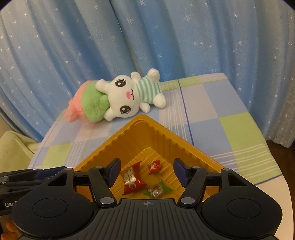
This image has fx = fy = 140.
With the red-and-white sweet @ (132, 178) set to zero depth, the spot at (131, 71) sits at 28.3 cm.
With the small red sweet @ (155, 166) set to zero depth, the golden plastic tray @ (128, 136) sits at 3.8 cm.
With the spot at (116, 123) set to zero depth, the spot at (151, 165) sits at -16.1 cm.
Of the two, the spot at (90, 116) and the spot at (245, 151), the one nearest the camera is the spot at (245, 151).
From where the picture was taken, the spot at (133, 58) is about 49.4 cm away.
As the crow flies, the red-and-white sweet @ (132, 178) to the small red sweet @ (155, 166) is 4.6 cm.
